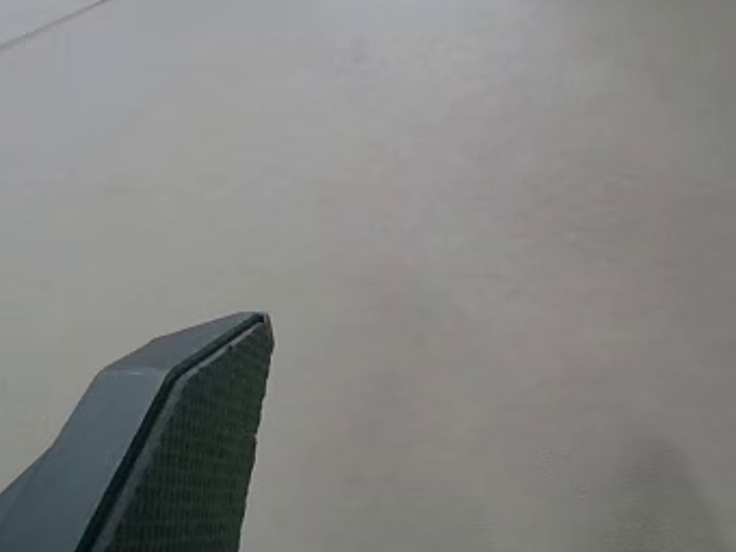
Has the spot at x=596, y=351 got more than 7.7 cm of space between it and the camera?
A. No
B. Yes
B.

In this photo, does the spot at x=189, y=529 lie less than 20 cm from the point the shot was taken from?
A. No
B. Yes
B.

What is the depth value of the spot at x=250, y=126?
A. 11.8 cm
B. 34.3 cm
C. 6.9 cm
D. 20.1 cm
D.

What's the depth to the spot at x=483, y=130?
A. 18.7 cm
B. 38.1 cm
A.

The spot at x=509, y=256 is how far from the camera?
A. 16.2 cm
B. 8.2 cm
A.

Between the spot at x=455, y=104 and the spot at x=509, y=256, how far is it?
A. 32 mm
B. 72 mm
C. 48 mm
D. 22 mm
C.

